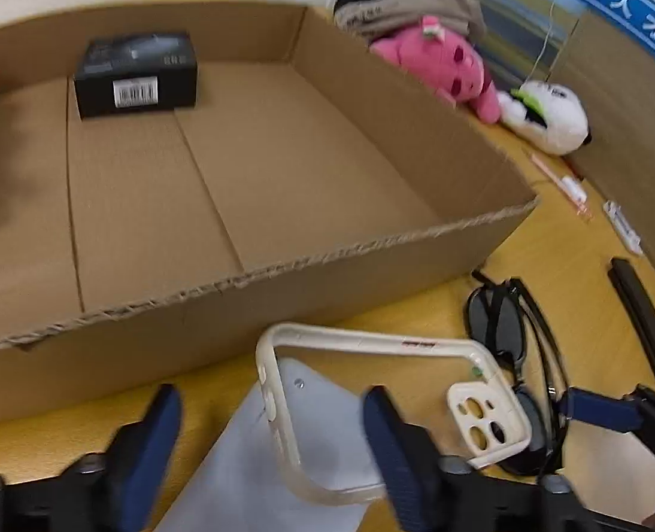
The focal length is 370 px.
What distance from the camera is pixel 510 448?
6.08 inches

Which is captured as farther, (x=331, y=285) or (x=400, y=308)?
(x=400, y=308)

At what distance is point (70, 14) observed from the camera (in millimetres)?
223

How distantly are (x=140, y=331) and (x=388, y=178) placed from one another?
249mm

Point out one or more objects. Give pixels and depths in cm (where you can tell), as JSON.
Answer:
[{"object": "black carton", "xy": [135, 74], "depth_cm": 23.1}, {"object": "pink plush", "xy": [444, 55], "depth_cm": 44.0}, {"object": "panda plush", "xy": [547, 115], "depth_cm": 50.7}, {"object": "white phone case", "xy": [478, 408], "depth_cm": 18.0}, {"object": "black bar", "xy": [642, 318]}, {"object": "cardboard box", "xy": [181, 302], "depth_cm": 8.9}]

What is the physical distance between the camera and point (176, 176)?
224mm

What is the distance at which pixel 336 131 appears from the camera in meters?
0.324

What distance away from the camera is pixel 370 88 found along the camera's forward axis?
0.314 metres

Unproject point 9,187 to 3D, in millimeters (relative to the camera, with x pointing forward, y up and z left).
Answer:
(173, 58, 206)

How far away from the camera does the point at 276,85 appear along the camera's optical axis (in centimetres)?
35.6

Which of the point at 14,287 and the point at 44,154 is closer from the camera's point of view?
the point at 14,287

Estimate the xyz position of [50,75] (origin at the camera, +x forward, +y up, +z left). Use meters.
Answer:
(0.257, 0.203, 0.266)

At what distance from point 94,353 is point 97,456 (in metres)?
0.033

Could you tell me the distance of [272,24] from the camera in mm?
356

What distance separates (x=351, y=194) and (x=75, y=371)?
216mm

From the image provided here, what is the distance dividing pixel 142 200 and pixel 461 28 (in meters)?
0.604

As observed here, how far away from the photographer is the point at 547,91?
20.35 inches

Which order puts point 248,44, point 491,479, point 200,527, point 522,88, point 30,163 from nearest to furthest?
point 491,479 < point 200,527 < point 30,163 < point 248,44 < point 522,88
